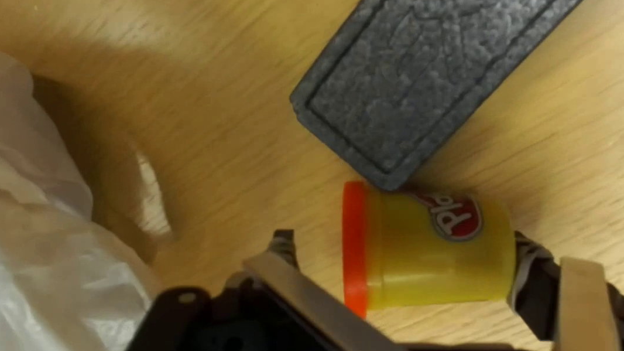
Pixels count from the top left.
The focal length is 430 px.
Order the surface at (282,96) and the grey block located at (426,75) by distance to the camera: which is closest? The grey block located at (426,75)
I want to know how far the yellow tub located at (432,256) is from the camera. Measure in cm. 13.7 cm
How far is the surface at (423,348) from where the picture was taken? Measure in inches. 3.7 in
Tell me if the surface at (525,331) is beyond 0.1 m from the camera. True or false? True
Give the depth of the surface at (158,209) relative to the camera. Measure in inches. 8.4 in
